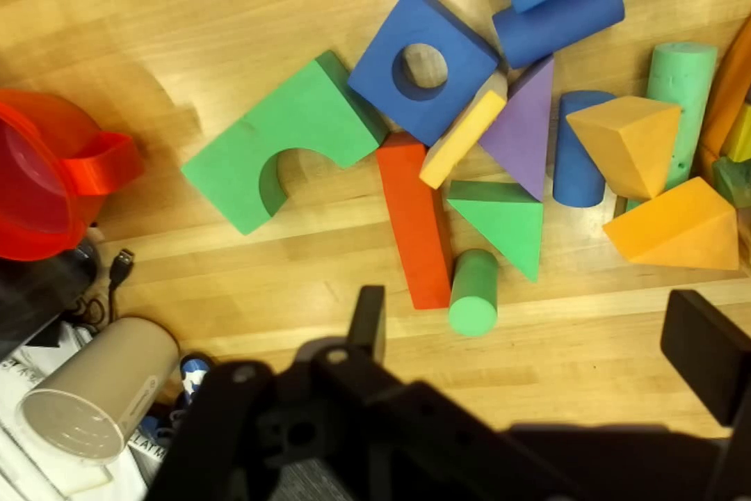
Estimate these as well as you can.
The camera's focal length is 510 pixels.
(1) Does the green cylindrical block at <475, 286> come in narrower than 0.09 m?
Solution: Yep.
(2) which way must the large blue block at <580, 183> travel sideways to end up centred in the photo?
Solution: Left.
(3) If the green cylindrical block at <475, 286> were slid to the large blue block at <580, 183>, which way would it move in the image, down or up?
Solution: Up.
